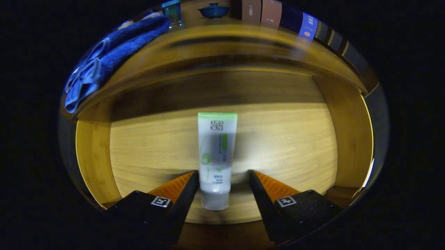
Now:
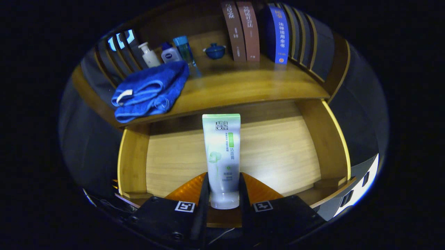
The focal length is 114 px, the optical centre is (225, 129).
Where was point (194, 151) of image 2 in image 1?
[166, 145]
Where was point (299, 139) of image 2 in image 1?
[322, 132]
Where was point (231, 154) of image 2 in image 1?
moved
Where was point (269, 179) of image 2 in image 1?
hidden
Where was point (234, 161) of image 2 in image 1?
moved
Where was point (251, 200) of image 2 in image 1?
on the gripper
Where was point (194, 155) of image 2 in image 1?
[166, 152]
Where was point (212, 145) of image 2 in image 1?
moved
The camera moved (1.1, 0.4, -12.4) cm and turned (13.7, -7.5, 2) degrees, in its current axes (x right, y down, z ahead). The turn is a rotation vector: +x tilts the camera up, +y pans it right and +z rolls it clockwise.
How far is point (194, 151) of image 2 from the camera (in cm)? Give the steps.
Match in image 1: (166, 145)
Lens distortion: too large to triangulate
Depth by eye ~ 27.6 cm
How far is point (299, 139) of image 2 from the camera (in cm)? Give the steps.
Match in image 1: (322, 132)
Lens distortion: too large to triangulate
Depth by eye ~ 24.8 cm
